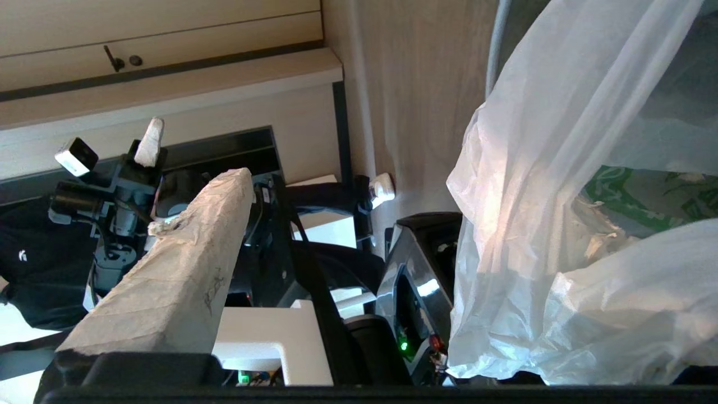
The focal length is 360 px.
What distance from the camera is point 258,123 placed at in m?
1.92

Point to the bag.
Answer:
(538, 185)

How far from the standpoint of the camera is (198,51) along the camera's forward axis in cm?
192.9

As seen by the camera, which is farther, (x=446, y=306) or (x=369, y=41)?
(x=369, y=41)

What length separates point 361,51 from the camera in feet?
4.79

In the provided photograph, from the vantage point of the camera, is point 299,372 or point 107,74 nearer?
point 299,372

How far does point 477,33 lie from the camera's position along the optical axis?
67.0cm

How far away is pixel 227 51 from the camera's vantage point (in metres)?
1.97

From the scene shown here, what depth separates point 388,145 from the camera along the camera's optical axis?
142.1 centimetres

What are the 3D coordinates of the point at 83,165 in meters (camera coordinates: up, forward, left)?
(0.052, 0.519, 0.399)

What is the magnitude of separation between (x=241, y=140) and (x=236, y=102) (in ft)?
0.68

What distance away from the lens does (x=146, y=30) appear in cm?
179.5

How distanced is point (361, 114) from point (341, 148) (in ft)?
1.58

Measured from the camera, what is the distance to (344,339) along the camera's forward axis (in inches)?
18.98

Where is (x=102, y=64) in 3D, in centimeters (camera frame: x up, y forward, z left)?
(69.4, 182.3, 130.8)

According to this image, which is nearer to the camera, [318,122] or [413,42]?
[413,42]

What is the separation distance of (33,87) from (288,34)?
1292mm

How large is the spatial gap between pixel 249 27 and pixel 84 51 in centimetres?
80.5
